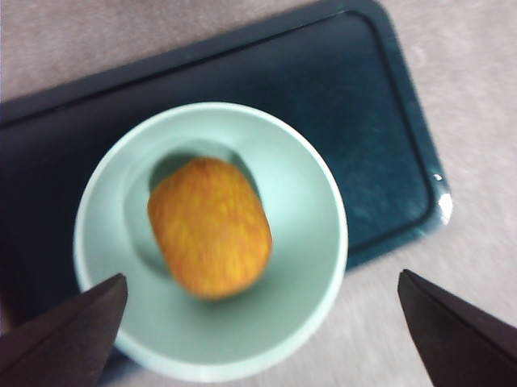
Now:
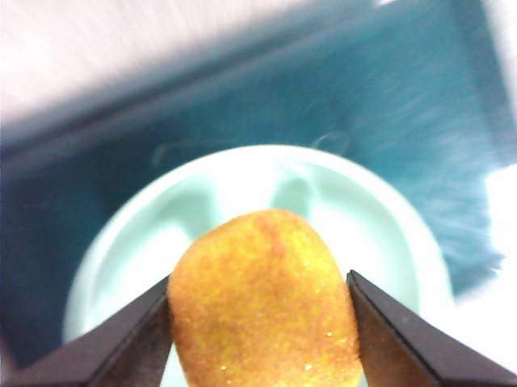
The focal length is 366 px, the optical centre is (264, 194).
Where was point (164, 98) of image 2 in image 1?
[152, 90]
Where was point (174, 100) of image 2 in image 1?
[160, 92]
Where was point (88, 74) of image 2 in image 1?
[95, 70]
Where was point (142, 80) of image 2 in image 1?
[136, 76]
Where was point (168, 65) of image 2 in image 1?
[156, 66]
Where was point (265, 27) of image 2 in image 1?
[229, 43]
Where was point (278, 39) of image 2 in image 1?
[239, 52]
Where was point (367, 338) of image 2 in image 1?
on the gripper
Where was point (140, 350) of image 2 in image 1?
on the gripper
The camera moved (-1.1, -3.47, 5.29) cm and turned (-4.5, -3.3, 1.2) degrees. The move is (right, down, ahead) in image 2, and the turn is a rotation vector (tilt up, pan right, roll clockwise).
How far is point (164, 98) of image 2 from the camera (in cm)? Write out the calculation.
Same point in image 1: (152, 90)
Lens distortion: small
With the camera's turn undone = (152, 90) rotated by (4.5, 3.3, -1.2) degrees = (170, 62)
Disparity in y = 62 - 98 = -36 px
Pixels from centre = 62 - 194 = -132 px
Depth = (focal length × move down - pixels from centre × move ahead) / disparity = (366 × (-3.47) - (-132) × 5.29) / (-36) = (-1270.02 - (-698.28)) / (-36) = -571.74 / (-36) = 15.9 cm
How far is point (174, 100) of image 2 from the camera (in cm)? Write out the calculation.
Same point in image 1: (160, 92)
Lens distortion: small
With the camera's turn undone = (160, 92) rotated by (4.5, 3.3, -1.2) degrees = (178, 64)
Disparity in y = 64 - 100 = -36 px
Pixels from centre = 64 - 194 = -130 px
Depth = (focal length × move down - pixels from centre × move ahead) / disparity = (366 × (-3.47) - (-130) × 5.29) / (-36) = (-1270.02 - (-687.7)) / (-36) = -582.32 / (-36) = 16.2 cm
